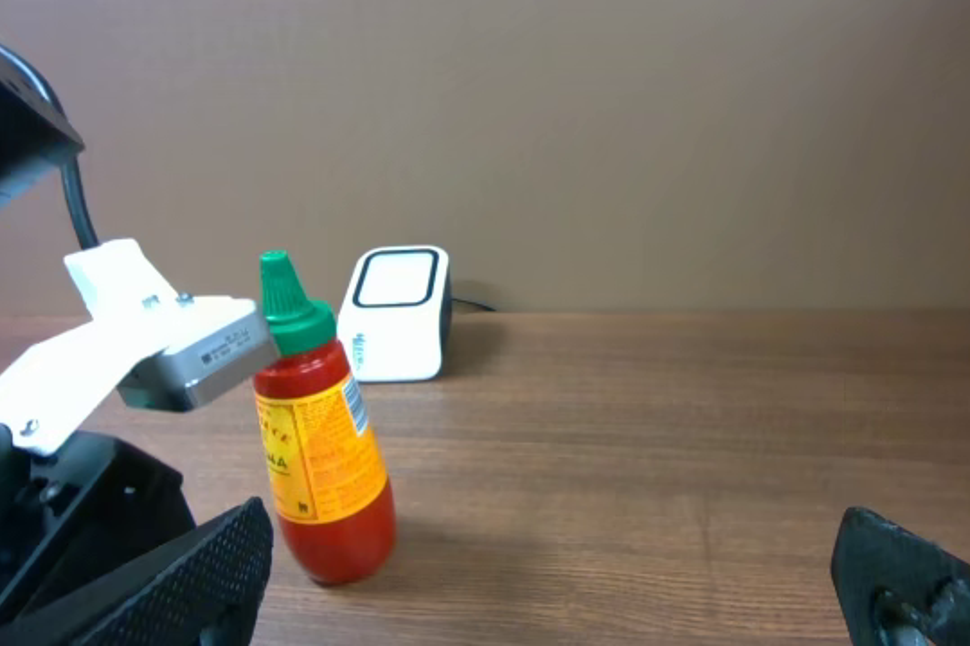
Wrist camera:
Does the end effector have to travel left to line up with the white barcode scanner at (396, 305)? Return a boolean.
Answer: True
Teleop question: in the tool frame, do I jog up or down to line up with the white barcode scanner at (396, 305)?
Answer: Down
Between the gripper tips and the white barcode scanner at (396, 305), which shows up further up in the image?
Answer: The white barcode scanner at (396, 305)
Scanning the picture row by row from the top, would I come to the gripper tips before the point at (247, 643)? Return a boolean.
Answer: True
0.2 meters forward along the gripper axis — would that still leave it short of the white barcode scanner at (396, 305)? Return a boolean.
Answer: True
